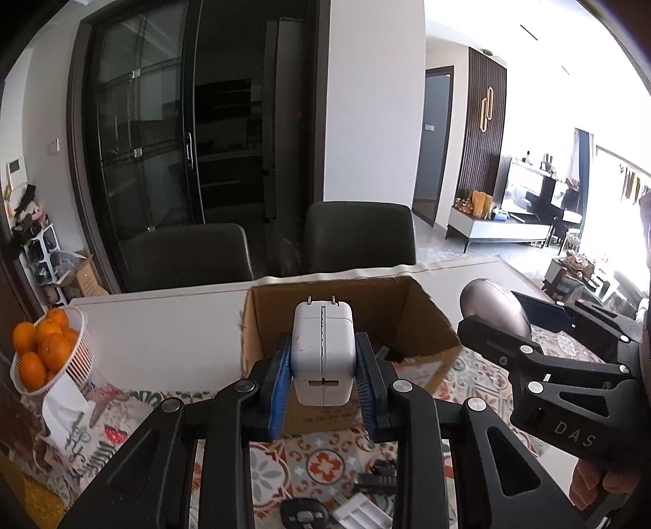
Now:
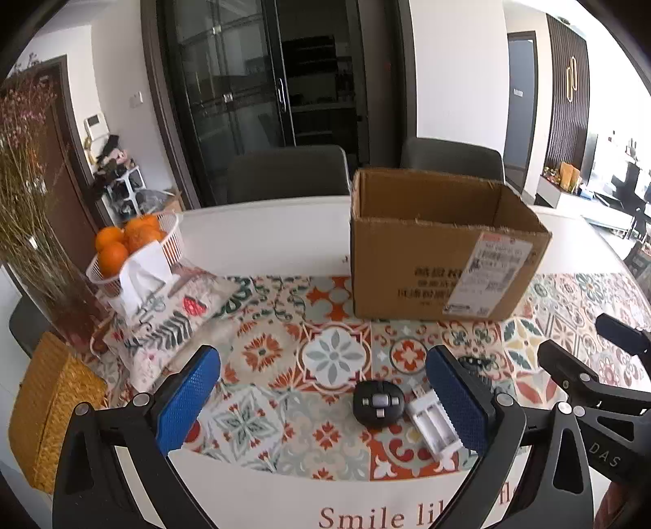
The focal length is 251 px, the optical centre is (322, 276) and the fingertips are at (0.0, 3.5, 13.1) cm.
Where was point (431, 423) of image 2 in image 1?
[358, 523]
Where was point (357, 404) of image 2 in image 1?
[286, 520]
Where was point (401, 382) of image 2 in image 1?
[322, 492]
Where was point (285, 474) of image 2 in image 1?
out of view
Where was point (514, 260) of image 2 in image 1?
[423, 377]
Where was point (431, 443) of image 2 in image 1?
out of view
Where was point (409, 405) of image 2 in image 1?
[334, 514]
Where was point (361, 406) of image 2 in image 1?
[289, 522]
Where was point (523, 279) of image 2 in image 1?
[433, 384]
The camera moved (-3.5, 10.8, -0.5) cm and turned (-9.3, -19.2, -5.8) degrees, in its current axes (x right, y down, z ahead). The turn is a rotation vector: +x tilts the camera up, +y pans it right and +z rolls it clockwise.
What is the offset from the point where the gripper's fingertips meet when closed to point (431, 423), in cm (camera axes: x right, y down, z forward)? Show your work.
Match in image 1: (358, 523)
Lens distortion: too large to triangulate
Depth by eye ~ 21.0 cm
Right of the camera ~ 11.3 cm
Down from the camera ~ 15.3 cm
From the fingertips = (right, down, depth) - fingertips = (11.3, 15.3, 21.0) - (0.0, 3.5, 13.1) = (11.3, 11.8, 7.9) cm
Would closing now pinch that exact spot? no
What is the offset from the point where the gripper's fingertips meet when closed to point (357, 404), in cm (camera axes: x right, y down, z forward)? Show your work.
Match in image 1: (286, 520)
Lens distortion: too large to triangulate
Depth by eye ~ 22.6 cm
Right of the camera ~ 3.5 cm
Down from the camera ~ 12.8 cm
From the fingertips = (right, down, depth) - fingertips = (3.5, 12.8, 22.6) - (0.0, 3.5, 13.1) = (3.5, 9.3, 9.5) cm
Would closing now pinch that exact spot? no
